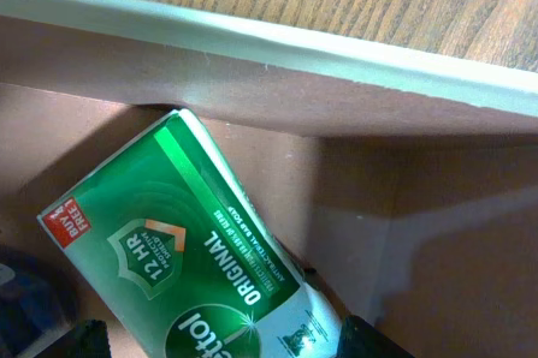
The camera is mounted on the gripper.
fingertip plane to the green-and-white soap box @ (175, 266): 0.7 inches
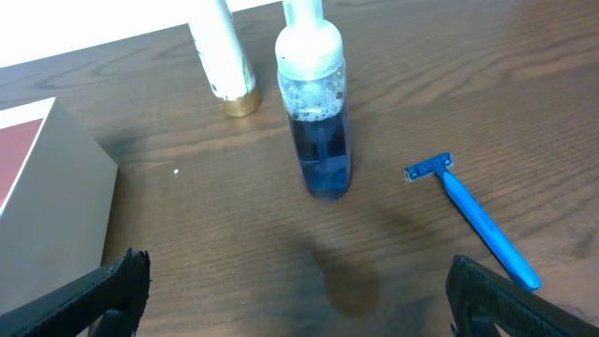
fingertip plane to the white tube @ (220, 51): 9.4 inches
